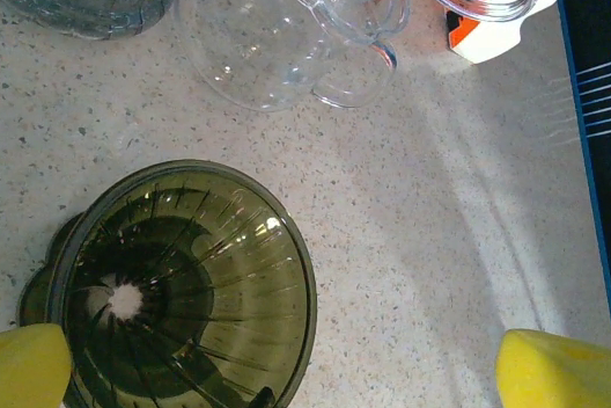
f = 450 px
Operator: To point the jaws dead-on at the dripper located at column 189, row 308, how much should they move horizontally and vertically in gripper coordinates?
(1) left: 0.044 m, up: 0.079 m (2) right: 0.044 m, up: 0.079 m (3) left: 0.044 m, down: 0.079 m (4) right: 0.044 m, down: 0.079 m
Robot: 3
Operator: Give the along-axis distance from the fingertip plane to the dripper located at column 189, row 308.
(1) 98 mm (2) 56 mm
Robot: 1
